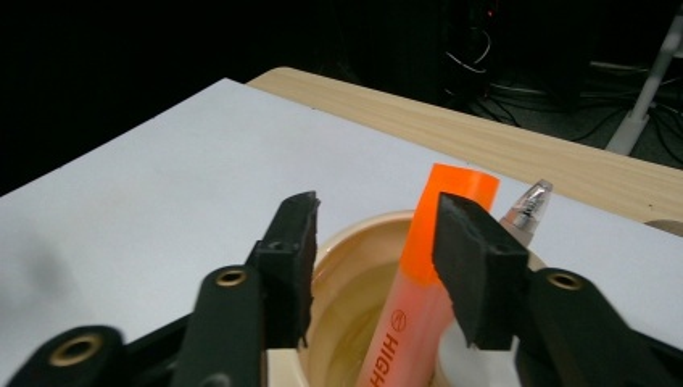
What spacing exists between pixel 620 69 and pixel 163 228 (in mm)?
1887

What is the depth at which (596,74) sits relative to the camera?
4.934 ft

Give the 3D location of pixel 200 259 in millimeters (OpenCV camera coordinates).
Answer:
(-111, 53, 276)

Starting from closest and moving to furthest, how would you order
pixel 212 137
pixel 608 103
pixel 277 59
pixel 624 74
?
pixel 212 137, pixel 277 59, pixel 608 103, pixel 624 74

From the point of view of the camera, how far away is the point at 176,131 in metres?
0.439

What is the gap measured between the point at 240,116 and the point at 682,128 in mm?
1502

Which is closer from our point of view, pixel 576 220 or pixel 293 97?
pixel 576 220

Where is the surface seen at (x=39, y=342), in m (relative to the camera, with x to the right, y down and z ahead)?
(-0.215, 0.106, 0.248)

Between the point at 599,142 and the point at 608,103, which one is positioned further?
the point at 608,103

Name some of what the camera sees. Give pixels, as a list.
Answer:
- clear-tipped pen (527, 206)
- highlighter (423, 237)

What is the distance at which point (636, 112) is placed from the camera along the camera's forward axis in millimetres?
1209

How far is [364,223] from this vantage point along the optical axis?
0.468ft

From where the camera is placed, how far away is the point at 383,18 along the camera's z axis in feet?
3.929

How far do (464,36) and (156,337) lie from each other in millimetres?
1518

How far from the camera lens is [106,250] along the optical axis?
11.98 inches

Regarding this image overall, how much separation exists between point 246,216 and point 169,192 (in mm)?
104

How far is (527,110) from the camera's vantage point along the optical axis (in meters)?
1.430

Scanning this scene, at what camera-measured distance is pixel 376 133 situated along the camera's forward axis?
0.357m
